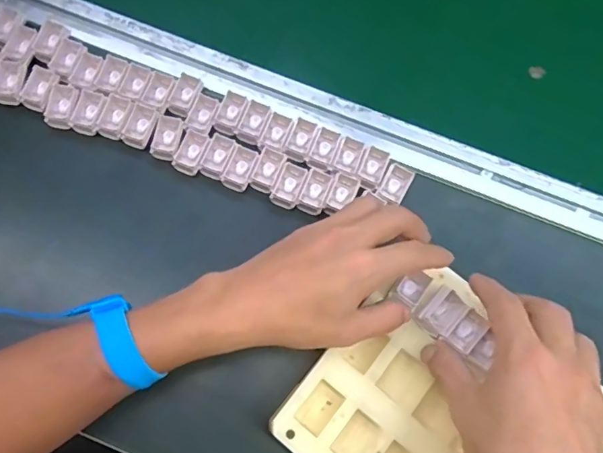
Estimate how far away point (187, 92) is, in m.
0.41
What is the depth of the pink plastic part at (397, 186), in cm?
40.4
